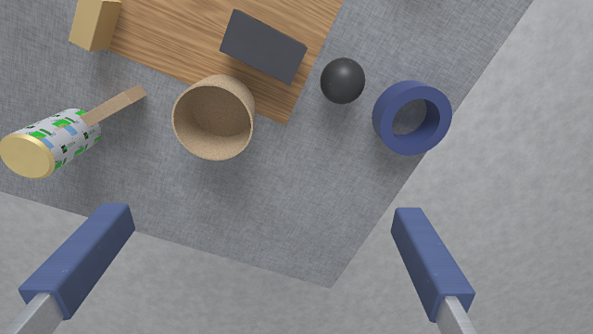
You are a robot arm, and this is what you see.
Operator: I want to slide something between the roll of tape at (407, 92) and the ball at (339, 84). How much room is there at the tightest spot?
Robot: 4.4 cm.
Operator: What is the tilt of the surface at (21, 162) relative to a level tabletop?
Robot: 0 deg.
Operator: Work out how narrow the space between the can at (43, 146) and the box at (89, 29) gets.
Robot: 11.3 cm.
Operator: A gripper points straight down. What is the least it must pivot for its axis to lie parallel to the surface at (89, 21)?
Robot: 90 deg.
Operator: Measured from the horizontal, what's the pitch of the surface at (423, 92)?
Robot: 0 deg.
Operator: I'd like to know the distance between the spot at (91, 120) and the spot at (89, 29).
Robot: 12.5 cm.
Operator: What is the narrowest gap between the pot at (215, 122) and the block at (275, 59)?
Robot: 3.4 cm.
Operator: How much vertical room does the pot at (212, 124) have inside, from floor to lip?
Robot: 8.2 cm.
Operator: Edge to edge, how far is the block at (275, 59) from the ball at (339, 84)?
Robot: 3.8 cm.
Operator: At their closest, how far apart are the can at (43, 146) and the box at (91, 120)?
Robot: 1.9 cm.
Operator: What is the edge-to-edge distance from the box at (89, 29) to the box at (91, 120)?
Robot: 6.1 cm.
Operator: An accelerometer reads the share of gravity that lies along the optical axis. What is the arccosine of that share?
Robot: 27 deg.
